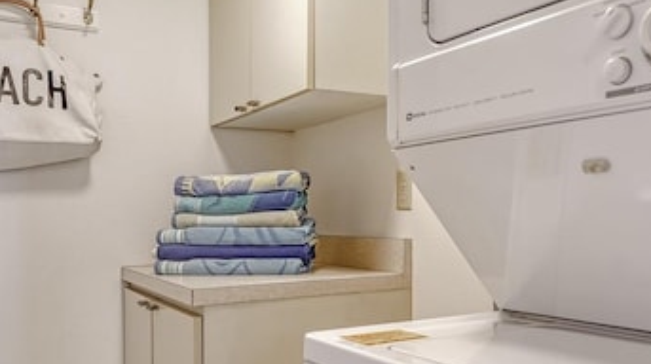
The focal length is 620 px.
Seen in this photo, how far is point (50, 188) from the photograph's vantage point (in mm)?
2137

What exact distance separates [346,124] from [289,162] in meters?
0.45

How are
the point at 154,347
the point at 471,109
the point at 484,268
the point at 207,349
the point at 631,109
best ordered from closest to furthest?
the point at 631,109 → the point at 471,109 → the point at 484,268 → the point at 207,349 → the point at 154,347

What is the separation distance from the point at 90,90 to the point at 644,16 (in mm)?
1828

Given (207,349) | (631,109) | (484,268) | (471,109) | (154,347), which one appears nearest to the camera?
(631,109)

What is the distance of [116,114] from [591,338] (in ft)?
6.02

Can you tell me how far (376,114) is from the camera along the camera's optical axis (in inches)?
78.3

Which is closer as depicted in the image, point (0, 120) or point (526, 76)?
point (526, 76)

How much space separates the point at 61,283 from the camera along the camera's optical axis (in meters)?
2.13

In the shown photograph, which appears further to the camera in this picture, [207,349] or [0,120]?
[0,120]

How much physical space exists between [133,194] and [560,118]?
1807 mm

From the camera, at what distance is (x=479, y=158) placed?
34.8 inches

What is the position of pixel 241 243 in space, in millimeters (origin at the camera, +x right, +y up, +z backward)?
(-244, -182, -1834)

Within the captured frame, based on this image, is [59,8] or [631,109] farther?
[59,8]

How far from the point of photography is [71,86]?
6.70 ft

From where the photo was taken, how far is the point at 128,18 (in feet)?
7.47

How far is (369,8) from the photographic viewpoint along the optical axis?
1.75 metres

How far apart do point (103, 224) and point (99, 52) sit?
61cm

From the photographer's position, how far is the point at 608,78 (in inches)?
26.8

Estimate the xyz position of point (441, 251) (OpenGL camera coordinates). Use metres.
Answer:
(0.32, -0.19, -1.70)

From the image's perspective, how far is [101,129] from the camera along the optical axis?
7.23 feet

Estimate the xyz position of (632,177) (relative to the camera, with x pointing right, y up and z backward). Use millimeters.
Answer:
(362, 5, -721)

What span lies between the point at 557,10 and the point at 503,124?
0.50 feet
